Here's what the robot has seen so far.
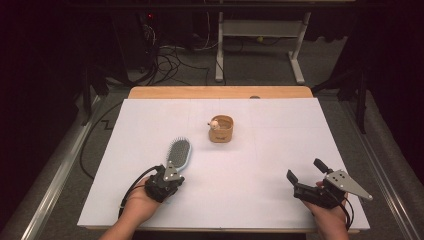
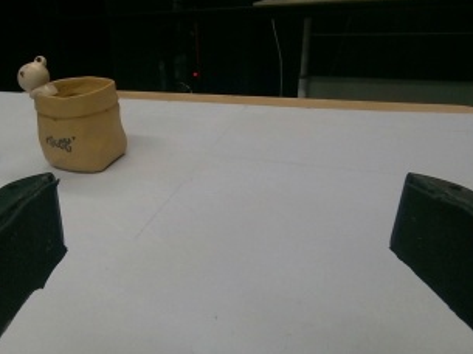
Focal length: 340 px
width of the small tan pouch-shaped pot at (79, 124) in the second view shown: 8.0 cm
